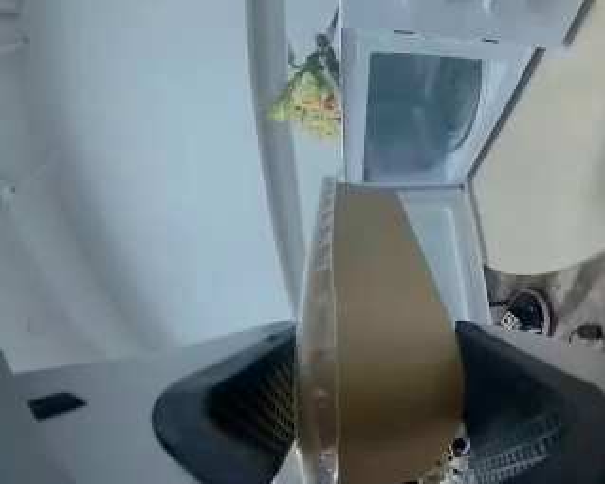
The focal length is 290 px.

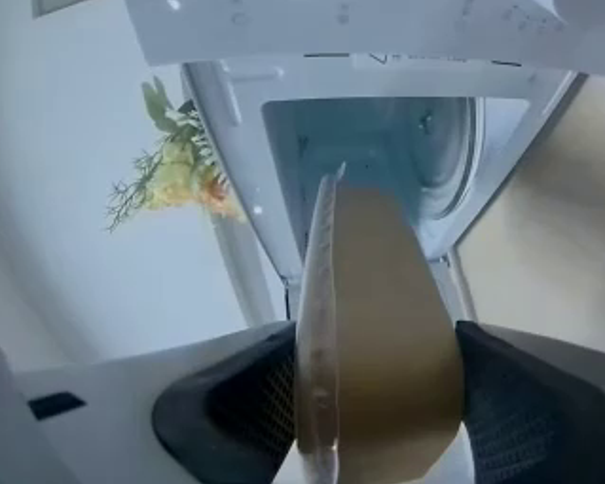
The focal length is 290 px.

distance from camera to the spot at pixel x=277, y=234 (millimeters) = 272
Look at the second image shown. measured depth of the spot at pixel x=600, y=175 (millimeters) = 130
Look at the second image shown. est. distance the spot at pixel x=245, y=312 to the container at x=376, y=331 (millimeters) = 1949
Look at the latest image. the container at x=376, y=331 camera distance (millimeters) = 90
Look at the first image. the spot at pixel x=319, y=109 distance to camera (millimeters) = 365
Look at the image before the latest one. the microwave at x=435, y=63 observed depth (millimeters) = 476
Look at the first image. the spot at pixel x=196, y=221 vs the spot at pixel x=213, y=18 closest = spot at pixel x=213, y=18
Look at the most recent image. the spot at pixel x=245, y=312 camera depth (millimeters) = 1949
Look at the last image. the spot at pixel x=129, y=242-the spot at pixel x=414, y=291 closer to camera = spot at pixel x=414, y=291
